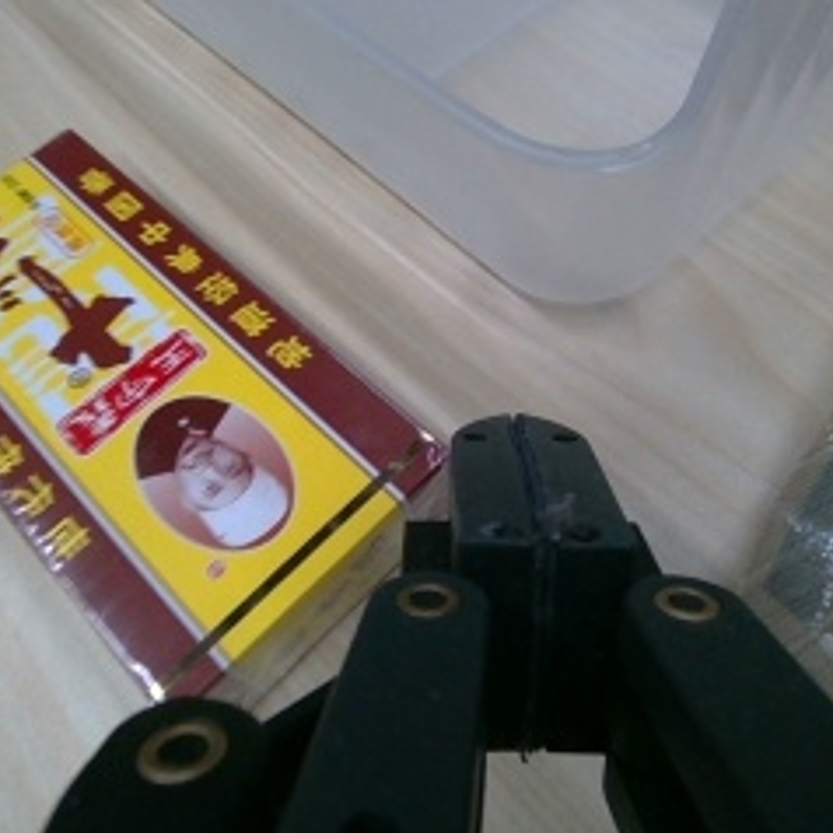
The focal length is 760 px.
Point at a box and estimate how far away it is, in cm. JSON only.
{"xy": [204, 470], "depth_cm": 12.7}
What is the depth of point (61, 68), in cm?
21.7
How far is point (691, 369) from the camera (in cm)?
15.6
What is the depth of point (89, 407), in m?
0.135
